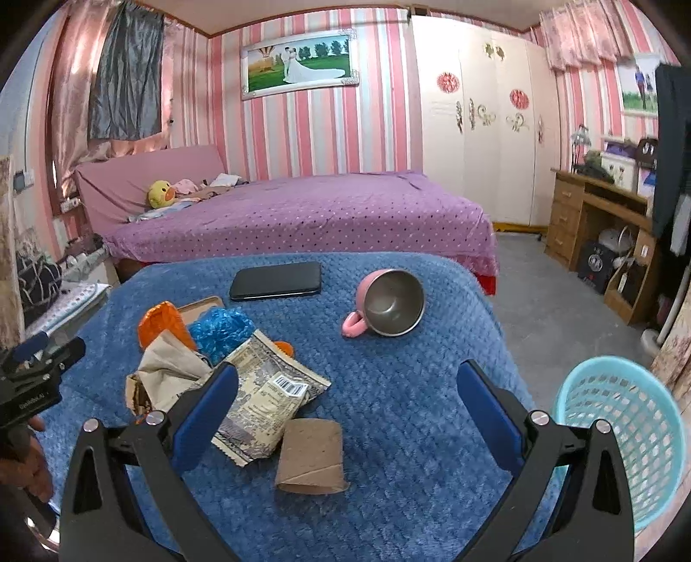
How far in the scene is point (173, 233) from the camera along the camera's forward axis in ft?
3.53

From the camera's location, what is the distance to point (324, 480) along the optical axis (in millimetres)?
142

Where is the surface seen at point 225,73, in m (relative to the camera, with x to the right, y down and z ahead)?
(-1.433, -2.474, 2.150)

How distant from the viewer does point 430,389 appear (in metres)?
0.24

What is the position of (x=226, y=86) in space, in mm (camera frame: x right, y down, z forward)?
(-1404, -2313, 2238)

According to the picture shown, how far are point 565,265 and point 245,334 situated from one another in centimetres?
219.7

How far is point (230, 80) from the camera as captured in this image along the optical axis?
2.20 metres

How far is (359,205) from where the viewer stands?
1039mm

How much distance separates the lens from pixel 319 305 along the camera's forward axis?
381 millimetres

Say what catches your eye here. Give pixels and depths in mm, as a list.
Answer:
- blue blanket (423, 388): 238 mm
- flattened cardboard tube (311, 456): 156 mm

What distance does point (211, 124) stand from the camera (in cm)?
246.3

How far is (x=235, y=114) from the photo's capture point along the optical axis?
2.42 m

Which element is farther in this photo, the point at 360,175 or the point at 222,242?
the point at 360,175

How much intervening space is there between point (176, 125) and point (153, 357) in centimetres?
279.1

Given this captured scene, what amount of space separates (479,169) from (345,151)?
140.4 cm

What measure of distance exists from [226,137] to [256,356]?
3.21 meters

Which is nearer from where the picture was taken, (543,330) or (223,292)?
(223,292)

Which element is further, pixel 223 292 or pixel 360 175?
pixel 360 175
